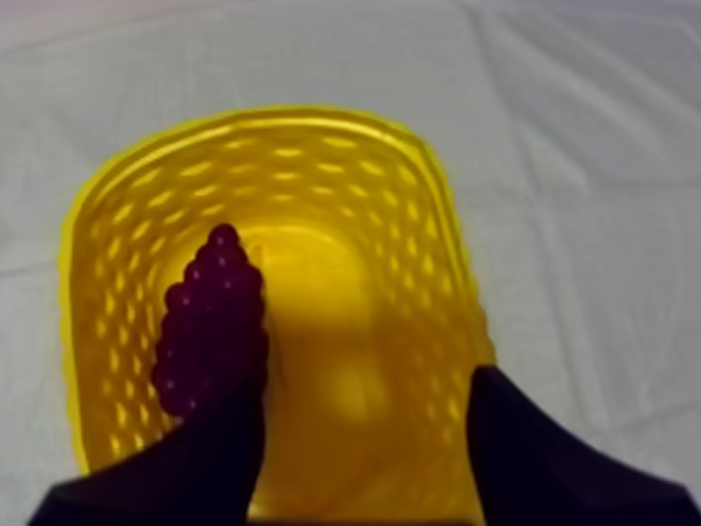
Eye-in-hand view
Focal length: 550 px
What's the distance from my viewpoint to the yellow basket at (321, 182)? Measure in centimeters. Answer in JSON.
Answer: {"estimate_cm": 30.5}
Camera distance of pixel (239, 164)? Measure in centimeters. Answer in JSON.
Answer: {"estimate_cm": 28.0}
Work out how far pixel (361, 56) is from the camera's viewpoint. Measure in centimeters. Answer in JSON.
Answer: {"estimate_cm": 38.2}
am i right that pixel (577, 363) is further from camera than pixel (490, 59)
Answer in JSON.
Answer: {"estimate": false}
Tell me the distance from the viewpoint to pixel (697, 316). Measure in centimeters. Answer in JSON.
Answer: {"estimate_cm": 34.5}
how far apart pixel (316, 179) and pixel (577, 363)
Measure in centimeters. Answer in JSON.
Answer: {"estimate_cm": 20.2}
